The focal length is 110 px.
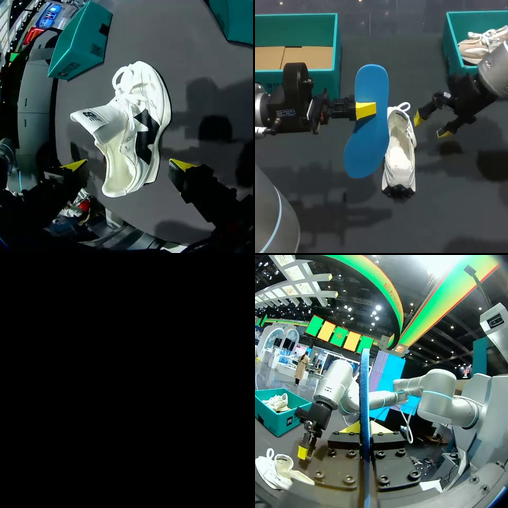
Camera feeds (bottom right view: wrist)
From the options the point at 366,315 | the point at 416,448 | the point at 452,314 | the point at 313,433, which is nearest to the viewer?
the point at 313,433

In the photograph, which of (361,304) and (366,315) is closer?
(361,304)

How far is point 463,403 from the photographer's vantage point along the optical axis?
0.330 meters

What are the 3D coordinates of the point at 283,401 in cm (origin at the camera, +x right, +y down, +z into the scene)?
(-65.2, 13.6, 52.2)

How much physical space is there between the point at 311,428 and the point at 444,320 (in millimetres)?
5356

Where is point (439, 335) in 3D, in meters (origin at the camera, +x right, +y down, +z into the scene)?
(3.065, -2.328, 4.877)

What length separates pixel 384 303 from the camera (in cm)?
393.4

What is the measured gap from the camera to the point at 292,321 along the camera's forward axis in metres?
4.707

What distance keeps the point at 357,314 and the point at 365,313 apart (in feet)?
1.538

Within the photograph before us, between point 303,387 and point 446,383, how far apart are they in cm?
476.8

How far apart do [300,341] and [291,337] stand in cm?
139.6

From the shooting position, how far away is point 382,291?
2.601 metres

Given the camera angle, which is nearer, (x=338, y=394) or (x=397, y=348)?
(x=338, y=394)

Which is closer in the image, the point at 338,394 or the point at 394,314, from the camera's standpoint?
the point at 338,394

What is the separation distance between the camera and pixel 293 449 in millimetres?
329

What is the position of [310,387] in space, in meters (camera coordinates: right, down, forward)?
(-3.073, 0.246, 4.160)

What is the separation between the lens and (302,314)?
5079mm

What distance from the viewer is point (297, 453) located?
12.56 inches

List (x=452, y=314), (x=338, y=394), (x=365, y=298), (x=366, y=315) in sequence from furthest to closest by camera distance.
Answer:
(x=366, y=315) > (x=365, y=298) > (x=452, y=314) > (x=338, y=394)

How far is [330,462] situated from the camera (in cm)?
5.1

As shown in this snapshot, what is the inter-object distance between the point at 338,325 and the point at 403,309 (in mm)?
4057

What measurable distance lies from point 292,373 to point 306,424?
549.2cm

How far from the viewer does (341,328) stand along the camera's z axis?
6038 mm
